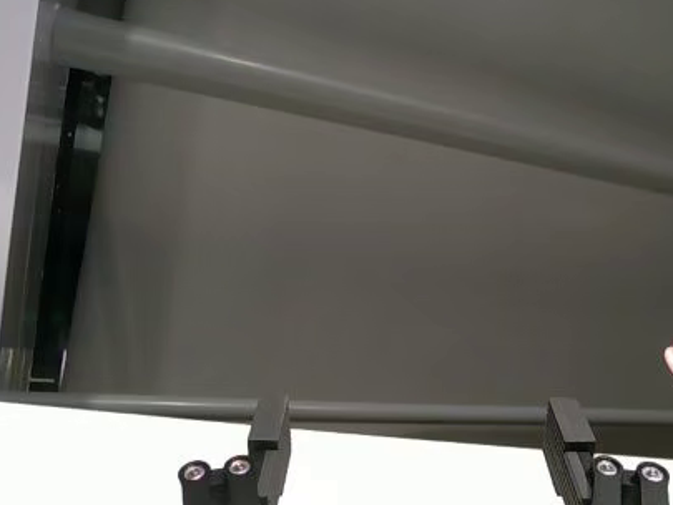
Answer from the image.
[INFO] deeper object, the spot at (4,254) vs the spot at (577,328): the spot at (577,328)
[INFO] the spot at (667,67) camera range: 97.1 cm
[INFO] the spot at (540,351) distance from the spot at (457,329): 16.6 cm
